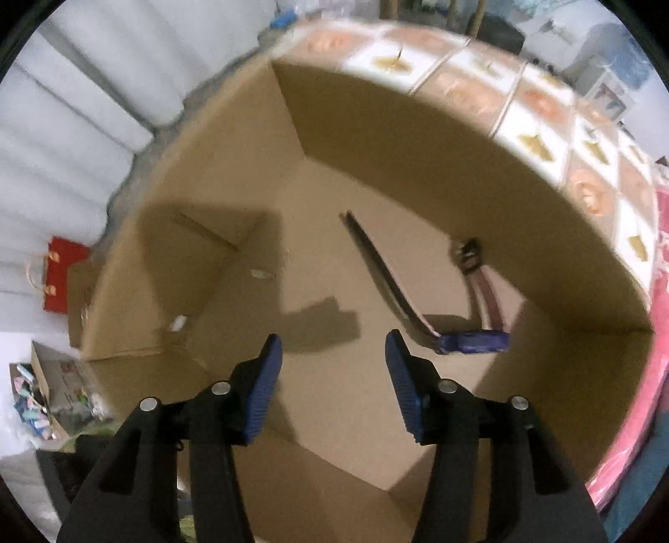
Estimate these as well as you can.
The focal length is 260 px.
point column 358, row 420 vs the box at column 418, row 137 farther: point column 358, row 420
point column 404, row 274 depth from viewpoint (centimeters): 19.2
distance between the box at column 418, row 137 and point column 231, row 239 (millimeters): 162
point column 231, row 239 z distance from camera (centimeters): 20.3
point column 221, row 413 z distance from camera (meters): 0.065
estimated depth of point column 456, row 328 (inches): 7.1
